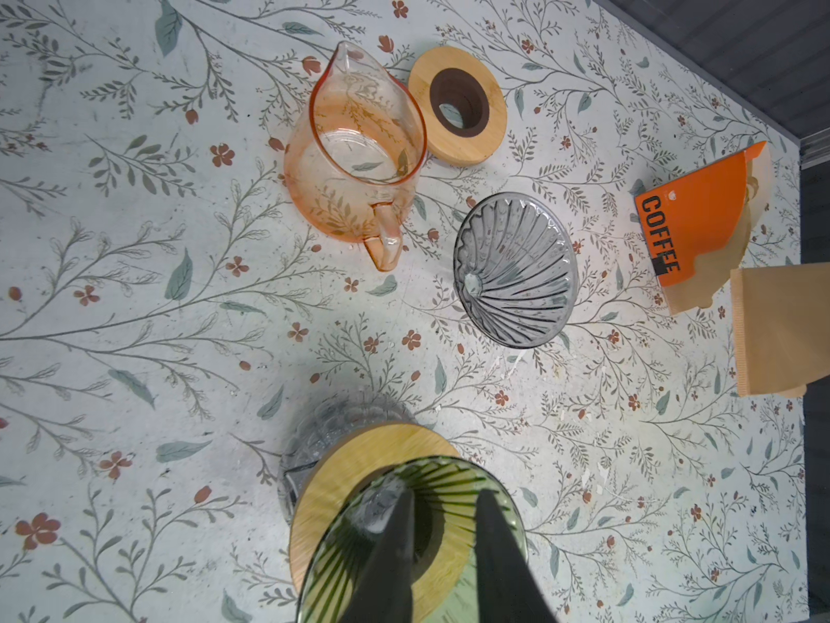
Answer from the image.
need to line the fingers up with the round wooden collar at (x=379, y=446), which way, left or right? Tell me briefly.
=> Looks like left.
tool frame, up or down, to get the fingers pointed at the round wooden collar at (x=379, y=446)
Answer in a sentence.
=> It's down in the gripper's frame.
